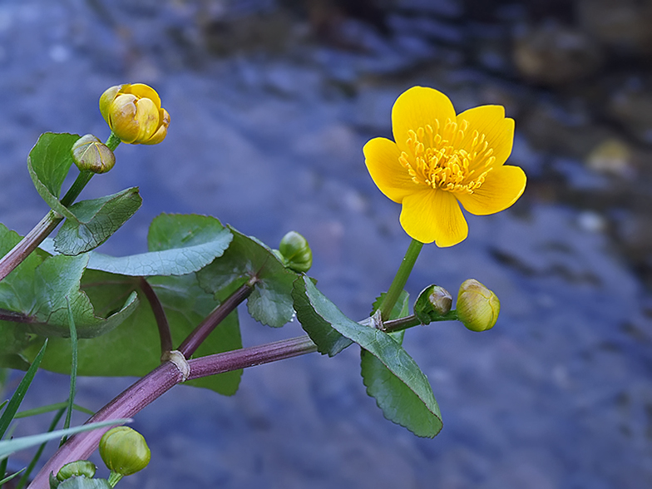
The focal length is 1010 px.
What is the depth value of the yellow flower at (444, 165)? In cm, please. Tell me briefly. Close to 25.9 centimeters.
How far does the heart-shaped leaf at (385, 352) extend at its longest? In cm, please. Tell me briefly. I'd say 4.7 centimeters.
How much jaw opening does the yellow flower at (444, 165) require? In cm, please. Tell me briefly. Best guess: 3.8 centimeters.
